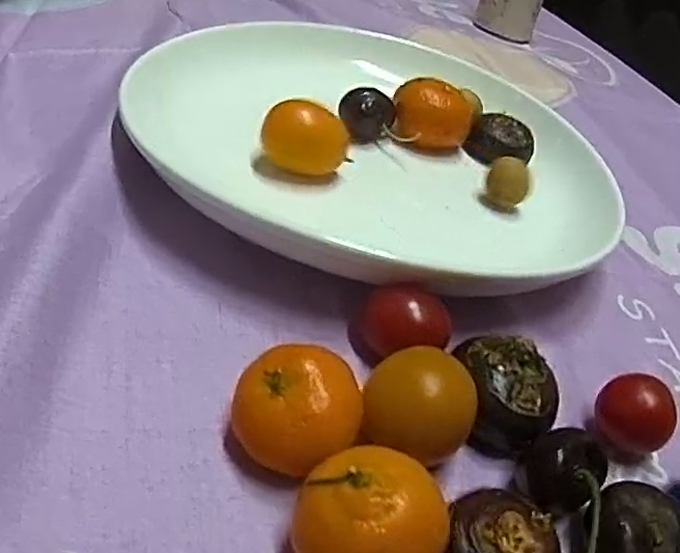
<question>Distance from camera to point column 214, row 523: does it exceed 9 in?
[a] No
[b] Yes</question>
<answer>[a] No</answer>
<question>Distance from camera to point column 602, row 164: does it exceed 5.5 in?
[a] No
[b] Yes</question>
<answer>[b] Yes</answer>
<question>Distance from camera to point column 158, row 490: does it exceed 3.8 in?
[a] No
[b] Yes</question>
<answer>[b] Yes</answer>
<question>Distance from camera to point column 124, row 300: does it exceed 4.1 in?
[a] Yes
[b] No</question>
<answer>[a] Yes</answer>
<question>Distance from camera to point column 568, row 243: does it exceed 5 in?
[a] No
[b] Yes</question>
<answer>[b] Yes</answer>
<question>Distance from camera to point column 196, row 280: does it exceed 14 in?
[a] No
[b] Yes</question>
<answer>[a] No</answer>
